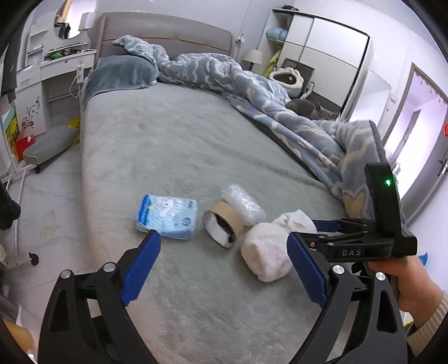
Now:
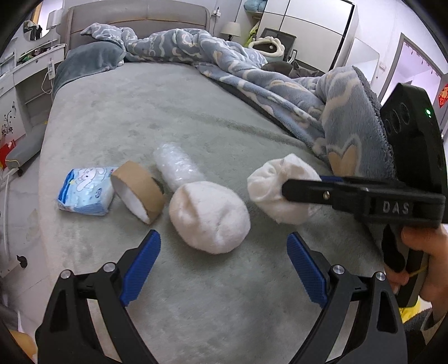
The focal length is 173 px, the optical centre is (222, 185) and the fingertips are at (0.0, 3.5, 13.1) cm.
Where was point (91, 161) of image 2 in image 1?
[159, 189]
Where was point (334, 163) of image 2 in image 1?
[348, 203]
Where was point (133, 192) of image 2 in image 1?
[228, 226]
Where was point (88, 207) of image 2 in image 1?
[176, 232]
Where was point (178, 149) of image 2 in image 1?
[244, 191]
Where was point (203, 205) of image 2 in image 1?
[272, 240]
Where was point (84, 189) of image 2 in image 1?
[167, 216]
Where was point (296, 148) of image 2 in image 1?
[318, 189]
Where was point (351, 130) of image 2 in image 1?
[362, 180]
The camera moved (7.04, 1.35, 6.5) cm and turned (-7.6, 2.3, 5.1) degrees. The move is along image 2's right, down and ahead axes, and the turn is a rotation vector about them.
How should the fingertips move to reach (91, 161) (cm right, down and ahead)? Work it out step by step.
Match in image 1: (159, 189)
Lens distortion: too large to triangulate
Depth ≈ 17.9 cm
Right of the camera ≈ -17.4 cm
Down from the camera ≈ -3.1 cm
From the fingertips = (right, down, depth) - fingertips = (-17.4, -3.1, 17.9) - (0.0, 3.5, 13.1) = (-17.4, -6.6, 4.8) cm
Would the fingertips close on that exact spot? no
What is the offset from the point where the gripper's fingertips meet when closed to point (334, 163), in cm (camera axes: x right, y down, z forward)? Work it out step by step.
Match in image 1: (348, 203)
Lens distortion: too large to triangulate
Depth ≈ 24.0 cm
Right of the camera ≈ 18.6 cm
Down from the camera ≈ -3.7 cm
From the fingertips = (right, down, depth) - fingertips = (18.6, -3.7, 24.0) - (0.0, 3.5, 13.1) = (18.6, -7.2, 10.9) cm
Would the fingertips close on that exact spot? no
